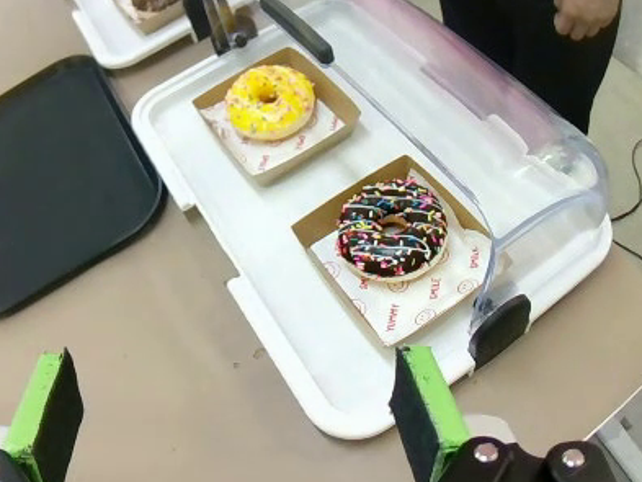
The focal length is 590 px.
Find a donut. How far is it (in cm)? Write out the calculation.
Location: (394, 221)
Edges: (338, 229), (446, 229)
Apparent size = 446 - 338 = 108 px
True size ≈ 9.0 cm
Depth = focal length × true size / apparent size = 590 × 9.0 / 108 = 49.2 cm
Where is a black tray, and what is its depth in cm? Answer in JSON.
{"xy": [49, 183], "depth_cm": 66.3}
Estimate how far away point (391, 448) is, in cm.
41.4
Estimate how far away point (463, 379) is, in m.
0.44
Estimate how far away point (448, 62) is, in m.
0.41
